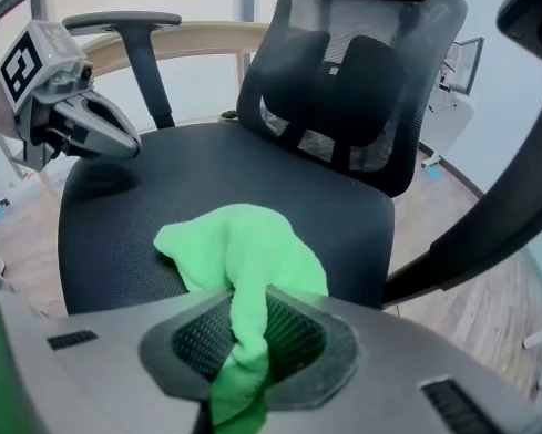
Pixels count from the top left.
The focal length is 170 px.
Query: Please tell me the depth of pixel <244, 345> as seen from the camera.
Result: About 0.099m from the camera.
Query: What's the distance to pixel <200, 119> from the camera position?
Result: Maybe 1.253m.
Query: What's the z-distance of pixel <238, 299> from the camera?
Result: Close to 0.100m.
